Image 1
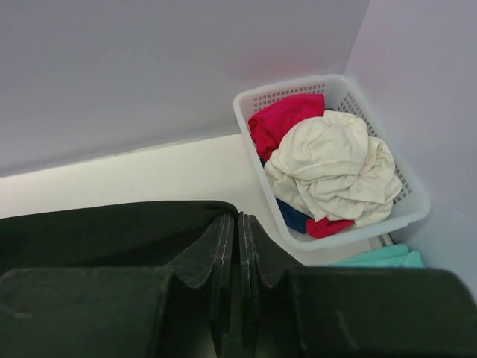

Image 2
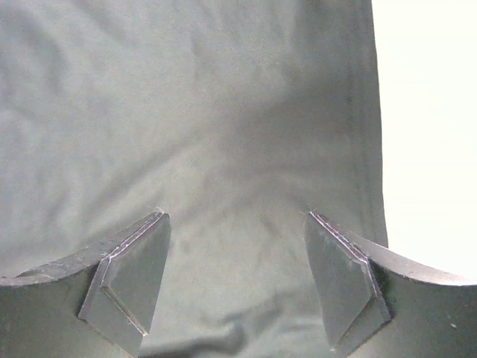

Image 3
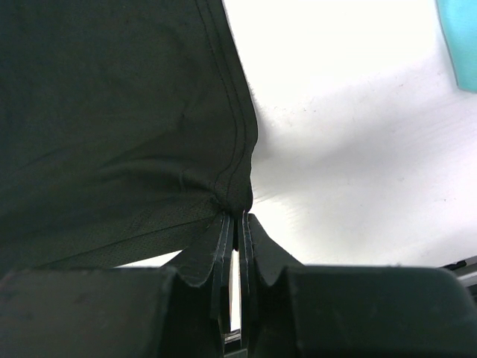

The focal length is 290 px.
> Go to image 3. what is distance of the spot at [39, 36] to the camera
approximately 19.8 cm
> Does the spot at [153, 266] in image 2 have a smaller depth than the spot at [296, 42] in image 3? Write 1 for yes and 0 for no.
1
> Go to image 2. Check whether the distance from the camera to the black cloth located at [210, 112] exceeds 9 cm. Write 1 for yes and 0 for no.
1
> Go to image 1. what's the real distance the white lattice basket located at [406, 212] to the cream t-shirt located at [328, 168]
approximately 15.5 cm
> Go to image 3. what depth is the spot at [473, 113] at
approximately 18.2 cm
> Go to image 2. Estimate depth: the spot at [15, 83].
approximately 21.8 cm
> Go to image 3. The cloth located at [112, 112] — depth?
approximately 20.7 cm
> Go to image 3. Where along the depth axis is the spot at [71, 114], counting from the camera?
approximately 21.0 cm
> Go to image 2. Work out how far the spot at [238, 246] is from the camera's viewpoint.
approximately 23.8 cm
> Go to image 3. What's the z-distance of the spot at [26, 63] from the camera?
approximately 20.3 cm
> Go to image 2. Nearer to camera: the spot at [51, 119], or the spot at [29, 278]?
the spot at [29, 278]
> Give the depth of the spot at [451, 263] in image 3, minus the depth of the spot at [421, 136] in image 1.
-26.3 cm
